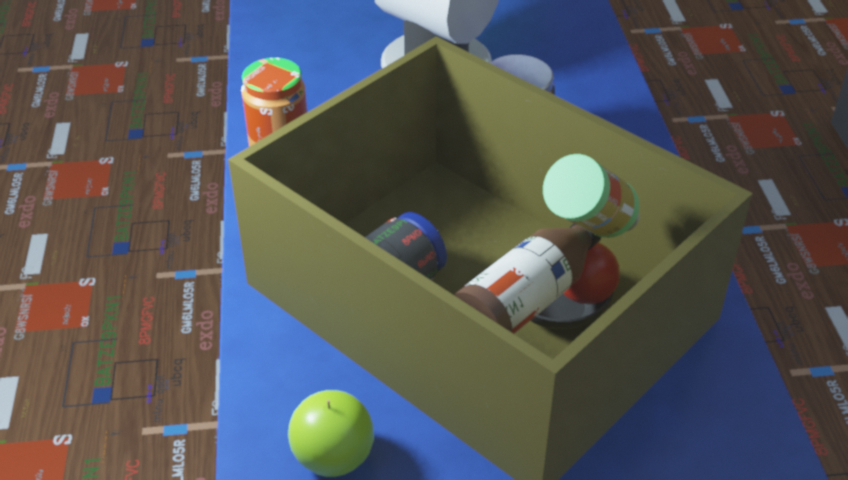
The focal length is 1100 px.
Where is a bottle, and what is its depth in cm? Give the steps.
Pixel: (530, 276)
Edges: (514, 248), (553, 299)
Size in the image = √((553 − 514)² + (299 − 248)²) = 64 px
Actual size ≈ 6.0 cm
Depth = focal length × actual size / size in the image = 1100 × 6.0 / 64 = 103.1 cm
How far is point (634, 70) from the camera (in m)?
1.484
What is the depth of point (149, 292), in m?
2.099
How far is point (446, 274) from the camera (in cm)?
119.2
